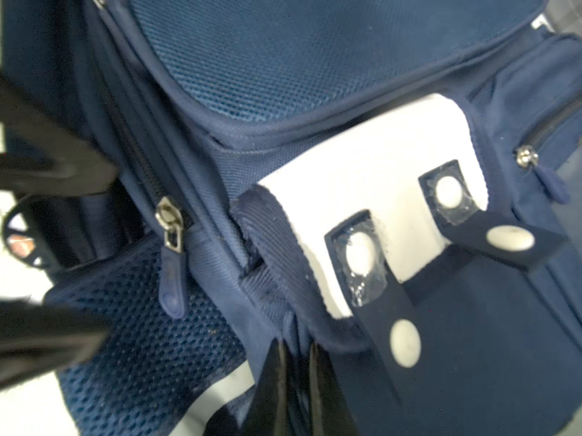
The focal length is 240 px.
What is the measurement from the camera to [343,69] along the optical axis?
0.09 metres

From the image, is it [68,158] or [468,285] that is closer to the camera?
[68,158]

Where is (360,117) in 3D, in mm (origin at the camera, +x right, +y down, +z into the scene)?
(28, -38, 98)

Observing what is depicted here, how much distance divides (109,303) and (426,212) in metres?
0.13

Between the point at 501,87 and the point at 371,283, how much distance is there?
0.13 meters

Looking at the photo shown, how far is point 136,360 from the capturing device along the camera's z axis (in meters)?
0.09

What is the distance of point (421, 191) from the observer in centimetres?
10.6

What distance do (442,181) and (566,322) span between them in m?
0.09

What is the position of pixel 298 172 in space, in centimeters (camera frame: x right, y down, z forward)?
(0.2, -1.5, 8.4)

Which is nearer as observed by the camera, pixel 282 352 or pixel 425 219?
pixel 282 352

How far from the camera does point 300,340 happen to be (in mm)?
79

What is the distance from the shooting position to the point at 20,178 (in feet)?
0.26

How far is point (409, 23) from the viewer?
11.1 cm

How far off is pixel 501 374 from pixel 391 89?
0.12 meters

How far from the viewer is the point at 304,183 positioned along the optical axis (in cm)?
8.4

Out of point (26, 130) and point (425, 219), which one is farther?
point (425, 219)

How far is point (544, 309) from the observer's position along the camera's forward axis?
113 mm

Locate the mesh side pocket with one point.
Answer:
[143, 340]
